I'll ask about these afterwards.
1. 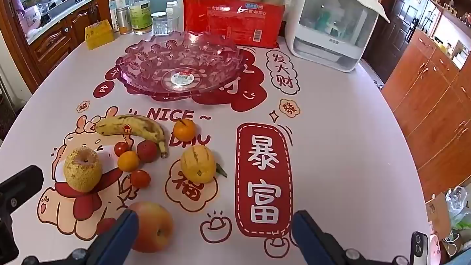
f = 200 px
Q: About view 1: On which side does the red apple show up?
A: left
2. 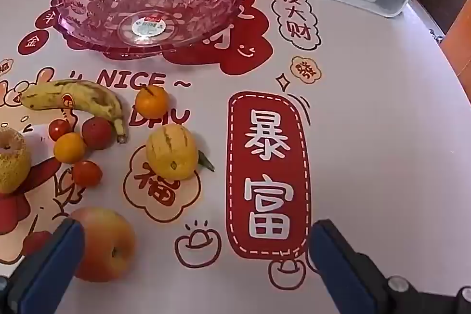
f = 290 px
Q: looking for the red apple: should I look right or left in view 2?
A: left
